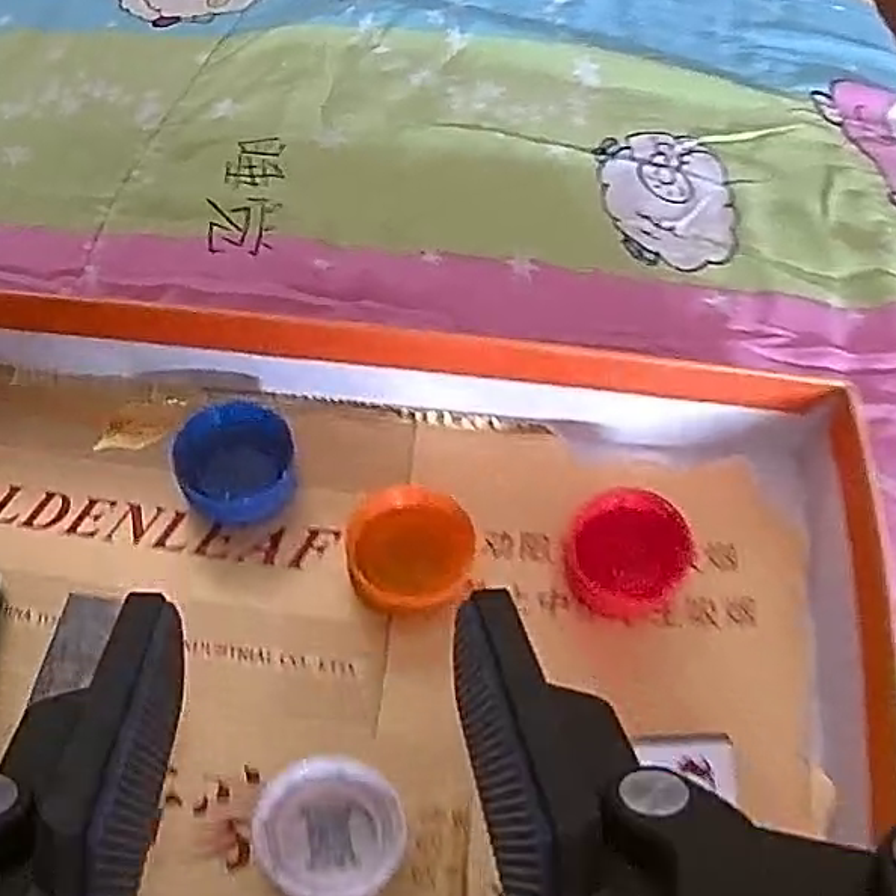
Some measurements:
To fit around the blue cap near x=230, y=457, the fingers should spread 3.0 cm.
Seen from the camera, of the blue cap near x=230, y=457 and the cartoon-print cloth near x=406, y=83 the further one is the cartoon-print cloth.
